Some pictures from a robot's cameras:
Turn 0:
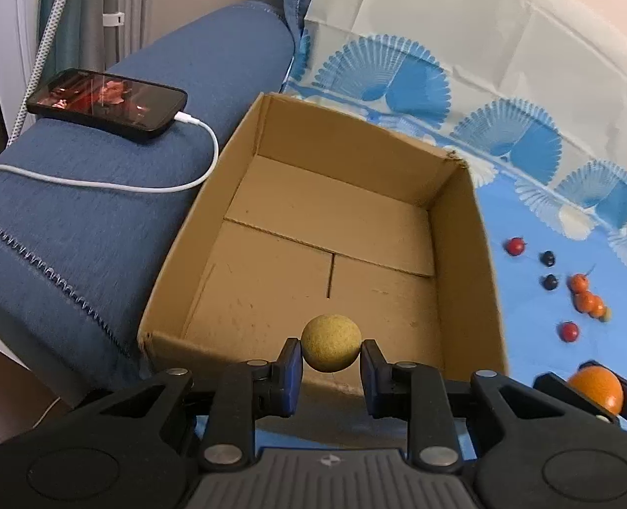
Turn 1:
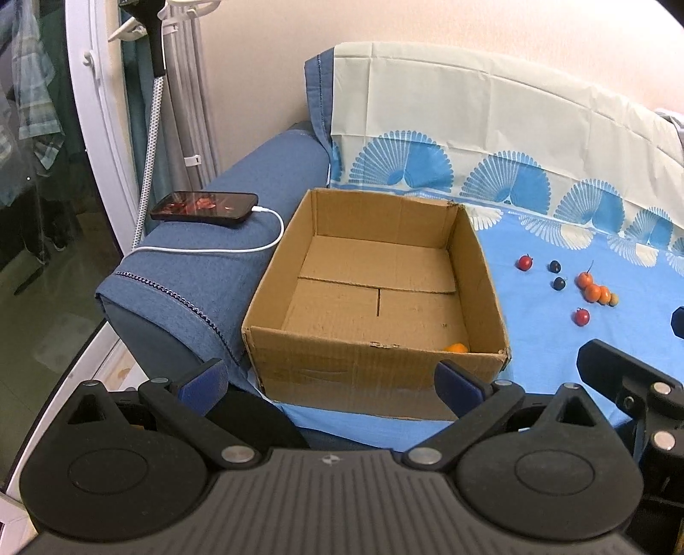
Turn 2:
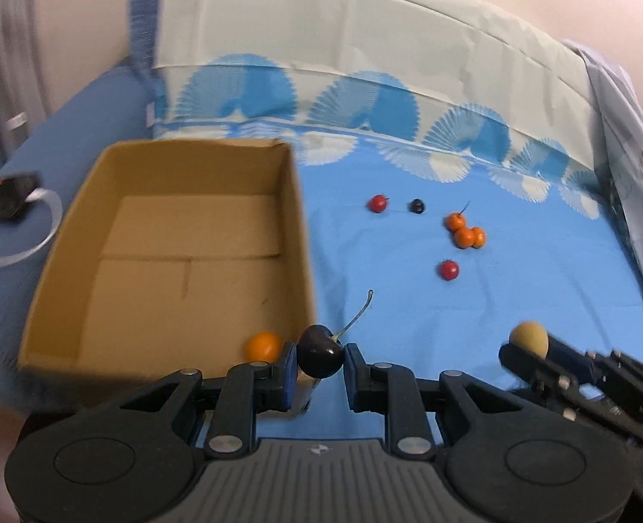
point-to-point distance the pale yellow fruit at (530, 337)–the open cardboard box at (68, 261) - 435 mm
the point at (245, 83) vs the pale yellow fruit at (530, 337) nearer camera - The pale yellow fruit at (530, 337)
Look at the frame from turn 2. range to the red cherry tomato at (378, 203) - 548 mm
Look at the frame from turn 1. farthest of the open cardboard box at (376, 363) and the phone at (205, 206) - The phone
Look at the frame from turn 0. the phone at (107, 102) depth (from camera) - 272 mm
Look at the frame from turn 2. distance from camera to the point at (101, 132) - 396 mm
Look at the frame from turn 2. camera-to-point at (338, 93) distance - 635 mm
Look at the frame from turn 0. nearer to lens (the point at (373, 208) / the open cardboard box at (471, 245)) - The open cardboard box at (471, 245)
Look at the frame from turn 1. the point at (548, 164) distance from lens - 657 mm
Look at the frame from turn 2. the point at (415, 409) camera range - 73 mm
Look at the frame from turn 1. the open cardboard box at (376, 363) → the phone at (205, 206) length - 317 mm
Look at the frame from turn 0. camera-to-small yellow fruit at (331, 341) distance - 132 mm
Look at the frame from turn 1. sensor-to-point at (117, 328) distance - 321 mm
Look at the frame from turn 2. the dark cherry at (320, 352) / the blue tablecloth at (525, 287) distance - 529 mm
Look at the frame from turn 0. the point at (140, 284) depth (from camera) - 261 mm
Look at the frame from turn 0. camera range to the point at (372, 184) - 497 mm
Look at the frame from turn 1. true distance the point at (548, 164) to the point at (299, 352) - 795 mm
